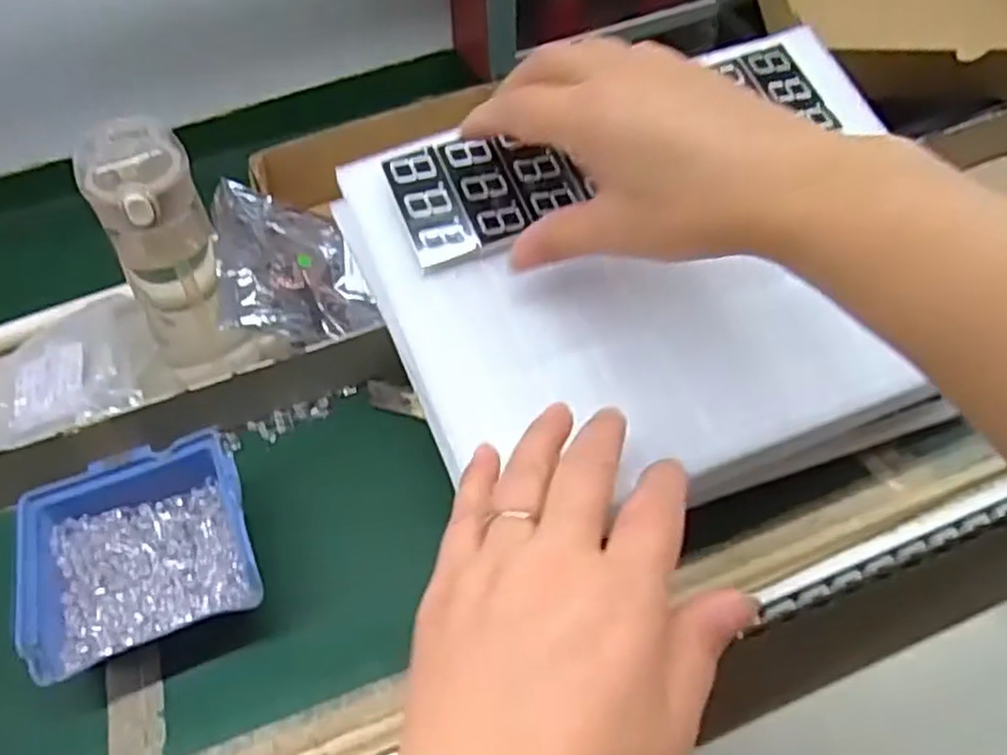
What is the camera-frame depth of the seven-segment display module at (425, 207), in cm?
36.1
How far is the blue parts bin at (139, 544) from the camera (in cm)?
36.4
